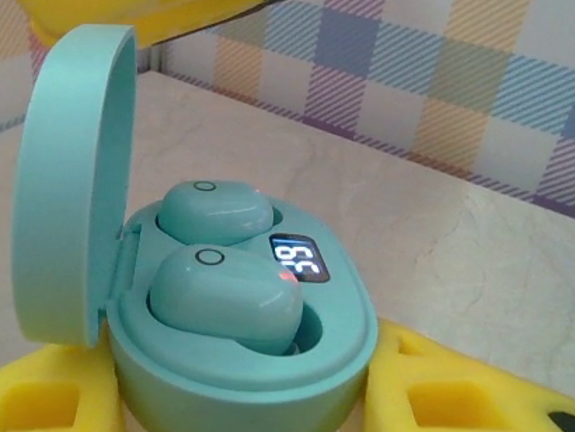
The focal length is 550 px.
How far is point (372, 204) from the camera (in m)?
0.655
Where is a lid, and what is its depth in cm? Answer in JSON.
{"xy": [73, 162], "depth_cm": 5.5}
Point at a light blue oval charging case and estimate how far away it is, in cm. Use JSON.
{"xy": [229, 406], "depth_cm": 6.3}
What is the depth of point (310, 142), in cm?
78.1
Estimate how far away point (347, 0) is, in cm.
78.7
